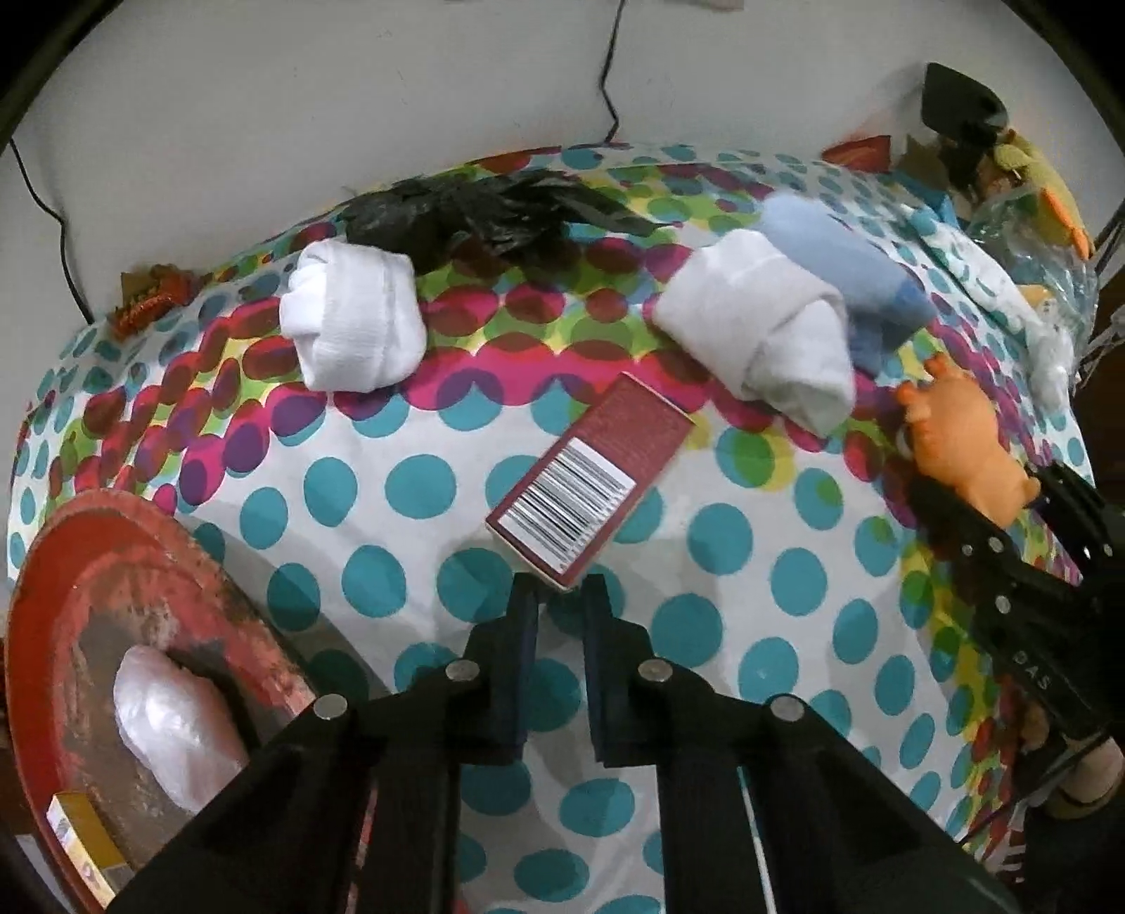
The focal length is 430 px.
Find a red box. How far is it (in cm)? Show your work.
Position in the image: (591, 486)
Edge pixels: (555, 442), (631, 510)
Size in the image = √((631 − 555)² + (510 − 442)²) = 102 px
Real size ≈ 2.8 cm
Distance = focal length × real size ÷ size in the image = 430 × 2.8 ÷ 102 = 11.8 cm
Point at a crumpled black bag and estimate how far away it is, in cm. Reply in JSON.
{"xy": [493, 211], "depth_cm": 13.6}
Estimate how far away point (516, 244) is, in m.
0.136
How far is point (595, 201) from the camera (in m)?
0.149
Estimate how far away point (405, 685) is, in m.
0.120
